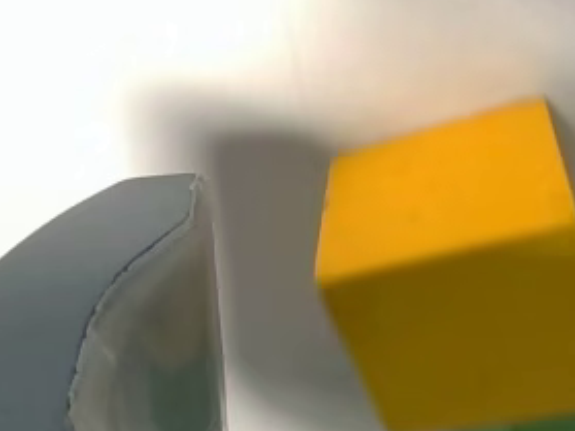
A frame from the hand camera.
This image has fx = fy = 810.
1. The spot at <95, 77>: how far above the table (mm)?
Its height is 0 mm.
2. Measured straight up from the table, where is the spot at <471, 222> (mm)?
It's 36 mm up.
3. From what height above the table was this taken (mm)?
The camera is at 140 mm.
